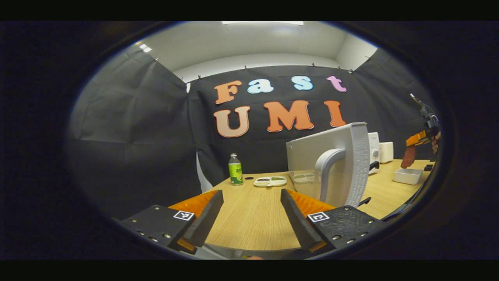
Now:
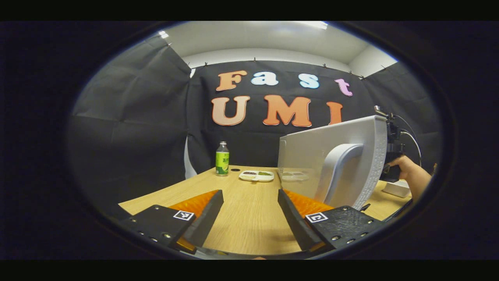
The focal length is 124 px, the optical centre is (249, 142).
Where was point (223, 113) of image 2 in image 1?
[227, 126]
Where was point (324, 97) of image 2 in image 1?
[321, 97]
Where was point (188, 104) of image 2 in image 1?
[192, 120]
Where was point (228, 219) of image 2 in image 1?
[251, 222]
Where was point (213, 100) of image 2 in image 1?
[215, 114]
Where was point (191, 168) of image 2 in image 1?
[206, 181]
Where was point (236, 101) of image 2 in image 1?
[237, 112]
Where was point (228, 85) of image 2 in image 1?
[226, 97]
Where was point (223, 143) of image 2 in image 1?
[233, 155]
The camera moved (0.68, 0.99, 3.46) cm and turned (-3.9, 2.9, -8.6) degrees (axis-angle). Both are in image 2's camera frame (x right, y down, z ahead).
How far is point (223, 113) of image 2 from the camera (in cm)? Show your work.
Same point in image 1: (227, 126)
Lens distortion: too large to triangulate
Depth ≈ 100.4 cm
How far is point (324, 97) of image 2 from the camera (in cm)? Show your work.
Same point in image 1: (321, 97)
Lens distortion: too large to triangulate
Depth ≈ 80.2 cm
